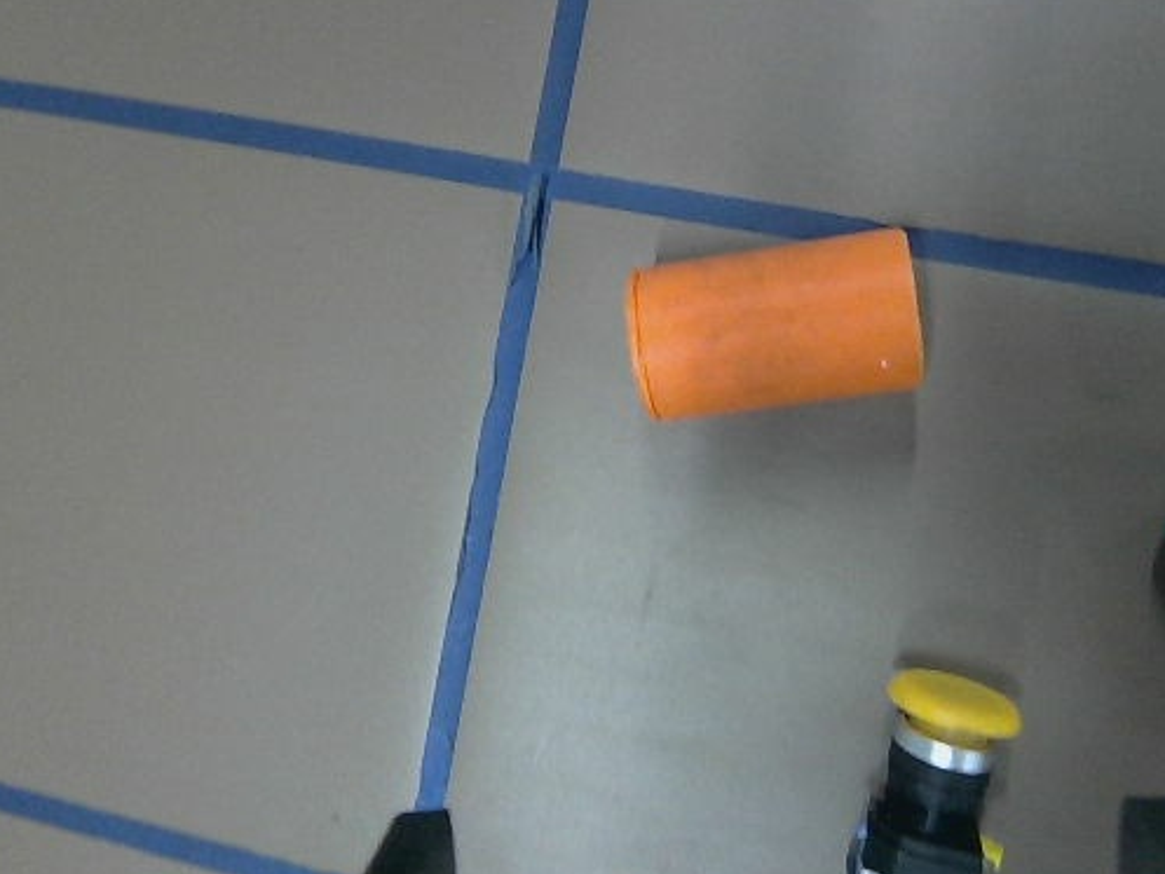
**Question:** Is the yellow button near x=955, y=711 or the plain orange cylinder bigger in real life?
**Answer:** the plain orange cylinder

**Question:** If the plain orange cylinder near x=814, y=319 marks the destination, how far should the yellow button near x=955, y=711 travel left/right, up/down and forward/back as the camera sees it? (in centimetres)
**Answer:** 4.0 cm left; 10.8 cm up; 0.9 cm back

